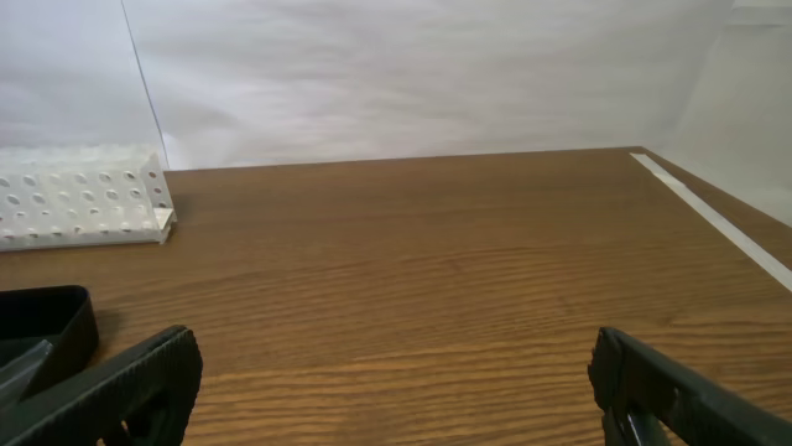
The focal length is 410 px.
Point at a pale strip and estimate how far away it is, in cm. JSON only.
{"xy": [740, 237], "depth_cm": 47.0}
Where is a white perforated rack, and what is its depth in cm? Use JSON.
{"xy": [83, 193], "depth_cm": 40.1}
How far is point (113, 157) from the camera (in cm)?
40.6
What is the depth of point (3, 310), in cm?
30.4
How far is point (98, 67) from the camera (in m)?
0.507
